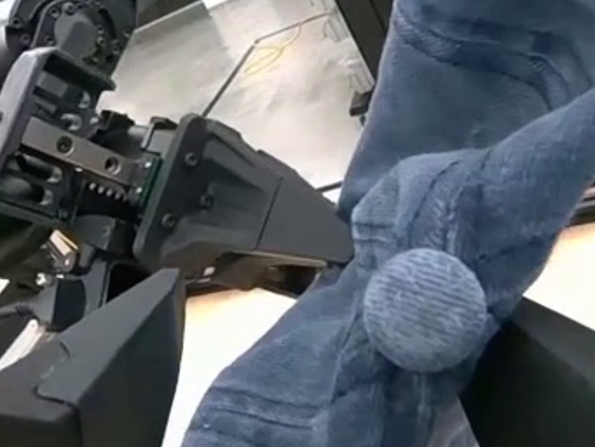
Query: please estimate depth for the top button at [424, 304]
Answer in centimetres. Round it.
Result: 7 centimetres.
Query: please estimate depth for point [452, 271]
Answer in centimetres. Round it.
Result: 7 centimetres.
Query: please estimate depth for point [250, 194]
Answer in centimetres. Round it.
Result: 21 centimetres.
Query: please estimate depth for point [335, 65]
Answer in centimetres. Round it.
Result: 367 centimetres.
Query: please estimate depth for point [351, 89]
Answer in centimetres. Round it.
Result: 322 centimetres.
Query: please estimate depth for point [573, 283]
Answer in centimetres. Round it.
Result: 50 centimetres.
